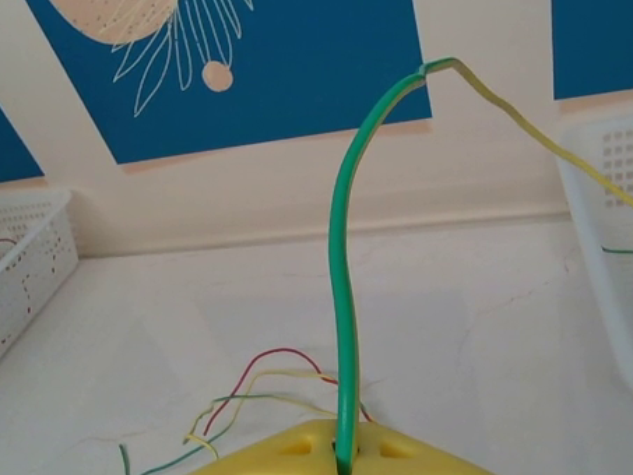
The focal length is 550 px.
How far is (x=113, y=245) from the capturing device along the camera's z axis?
2.732 feet

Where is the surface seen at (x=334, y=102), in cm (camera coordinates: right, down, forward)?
(2.0, -14.8, 60.7)

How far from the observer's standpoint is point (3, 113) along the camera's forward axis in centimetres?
72.5

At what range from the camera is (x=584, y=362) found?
441 millimetres

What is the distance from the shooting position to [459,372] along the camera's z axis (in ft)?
1.541

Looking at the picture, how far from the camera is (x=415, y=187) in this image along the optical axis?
0.649 m

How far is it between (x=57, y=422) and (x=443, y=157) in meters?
0.495

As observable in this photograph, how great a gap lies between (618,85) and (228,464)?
57.3cm

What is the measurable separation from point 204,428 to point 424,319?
0.755 ft

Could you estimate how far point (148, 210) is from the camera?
30.36 inches

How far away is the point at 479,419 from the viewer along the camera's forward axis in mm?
427

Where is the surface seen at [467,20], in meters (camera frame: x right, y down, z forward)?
(0.144, -0.207, 0.521)

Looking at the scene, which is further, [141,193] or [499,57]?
[141,193]

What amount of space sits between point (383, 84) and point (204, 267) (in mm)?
323

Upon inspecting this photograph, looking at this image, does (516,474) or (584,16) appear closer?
(516,474)

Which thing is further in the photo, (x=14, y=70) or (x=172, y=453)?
(x=14, y=70)

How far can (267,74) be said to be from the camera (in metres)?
0.605

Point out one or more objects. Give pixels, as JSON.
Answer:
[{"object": "yellow wire", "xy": [566, 157]}]
